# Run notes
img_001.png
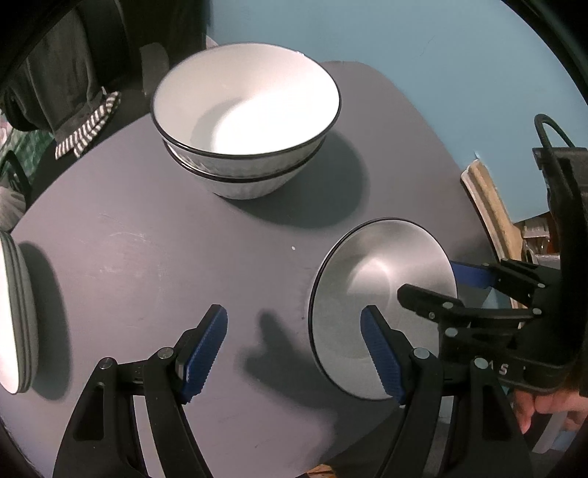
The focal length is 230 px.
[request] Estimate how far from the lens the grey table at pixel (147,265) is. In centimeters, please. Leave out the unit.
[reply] 15.2
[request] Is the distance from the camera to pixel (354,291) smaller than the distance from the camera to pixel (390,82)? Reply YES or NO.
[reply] YES
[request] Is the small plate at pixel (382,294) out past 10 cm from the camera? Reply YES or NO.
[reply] YES
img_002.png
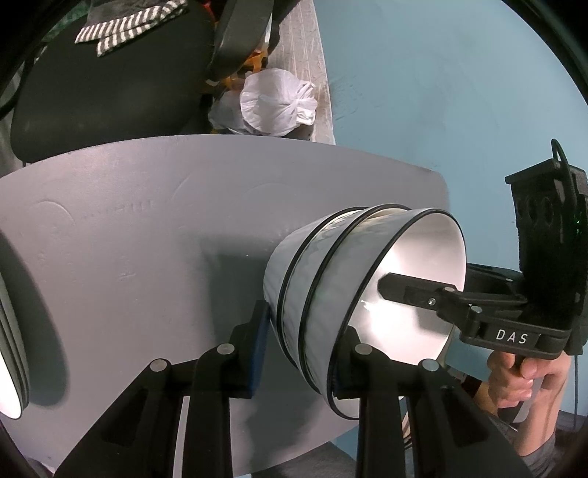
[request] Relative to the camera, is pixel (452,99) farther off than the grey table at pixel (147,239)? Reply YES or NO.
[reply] YES
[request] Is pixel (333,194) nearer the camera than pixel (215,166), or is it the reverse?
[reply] pixel (215,166)
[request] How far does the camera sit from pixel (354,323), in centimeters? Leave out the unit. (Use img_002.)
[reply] 16.3
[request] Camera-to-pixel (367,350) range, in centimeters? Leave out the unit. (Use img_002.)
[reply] 7.8
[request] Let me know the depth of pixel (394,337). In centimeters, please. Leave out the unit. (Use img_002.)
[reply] 14.8
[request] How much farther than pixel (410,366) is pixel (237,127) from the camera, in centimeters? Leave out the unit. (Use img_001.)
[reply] 8.0
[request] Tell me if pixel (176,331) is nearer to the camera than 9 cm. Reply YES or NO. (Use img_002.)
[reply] NO
